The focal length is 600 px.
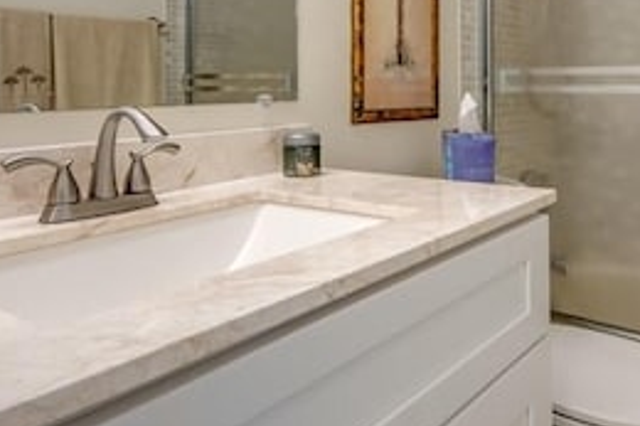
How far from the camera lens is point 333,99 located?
53.0 inches

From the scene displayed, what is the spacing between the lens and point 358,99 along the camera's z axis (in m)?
1.39

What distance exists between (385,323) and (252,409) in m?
0.17

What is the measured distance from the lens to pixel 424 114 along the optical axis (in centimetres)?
160

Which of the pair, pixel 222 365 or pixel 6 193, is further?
pixel 6 193

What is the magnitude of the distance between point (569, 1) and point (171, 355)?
5.99ft

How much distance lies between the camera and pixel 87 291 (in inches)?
33.2

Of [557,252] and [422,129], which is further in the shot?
[557,252]

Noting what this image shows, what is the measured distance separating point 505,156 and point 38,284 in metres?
1.43

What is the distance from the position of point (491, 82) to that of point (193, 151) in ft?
3.66

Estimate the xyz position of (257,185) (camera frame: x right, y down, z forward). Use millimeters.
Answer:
(-99, -59, 1099)

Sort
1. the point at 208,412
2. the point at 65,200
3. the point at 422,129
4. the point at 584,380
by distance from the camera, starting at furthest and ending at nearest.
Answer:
the point at 422,129 → the point at 584,380 → the point at 65,200 → the point at 208,412

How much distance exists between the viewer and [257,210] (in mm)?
1033

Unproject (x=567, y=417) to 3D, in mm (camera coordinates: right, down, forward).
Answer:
(442, 345, 1073)

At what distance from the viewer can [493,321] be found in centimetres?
81

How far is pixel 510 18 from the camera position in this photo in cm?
183

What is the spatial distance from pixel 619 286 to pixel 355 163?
1.05 meters

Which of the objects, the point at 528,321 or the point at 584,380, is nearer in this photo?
the point at 528,321

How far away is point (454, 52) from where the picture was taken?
5.58 feet

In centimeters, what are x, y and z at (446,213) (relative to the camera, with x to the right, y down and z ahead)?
(18, 0, 80)

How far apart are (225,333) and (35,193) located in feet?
1.85

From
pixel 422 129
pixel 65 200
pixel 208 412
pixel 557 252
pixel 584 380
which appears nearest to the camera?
pixel 208 412

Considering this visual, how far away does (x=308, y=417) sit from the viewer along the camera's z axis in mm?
563
